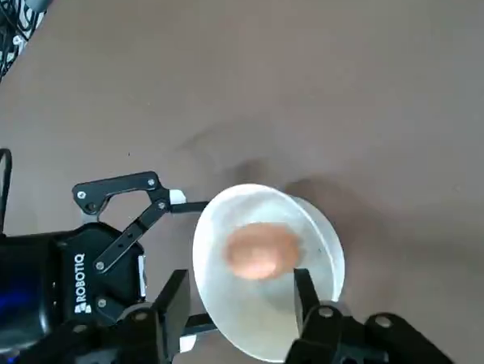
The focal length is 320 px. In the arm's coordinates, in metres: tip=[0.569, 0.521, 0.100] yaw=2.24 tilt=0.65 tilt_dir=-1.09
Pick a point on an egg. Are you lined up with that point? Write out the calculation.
Egg: at (259, 251)
Spot straight below the gripper: (318, 246)
Gap right in the image ≈ -0.029 m
Gap up in the image ≈ -0.001 m
Image right, in the arm's axes = (cos(yaw), sin(yaw)) = (cos(2.24), sin(2.24)) = (-0.620, 0.784)
Image up, in the arm's axes = (-sin(yaw), cos(yaw)) = (-0.784, -0.620)
Move = gap right * image right + gap up * image up = -0.029 * (-0.620, 0.784) + (-0.001) * (-0.784, -0.620) = (0.019, -0.022) m
Goal = tip + move = (0.569, 0.521) + (0.019, -0.022) = (0.588, 0.499) m
Length of the move = sqrt(0.019^2 + (-0.022)^2) = 0.029 m
Lined up (within 0.02 m)? 0.029 >= 0.02, so no
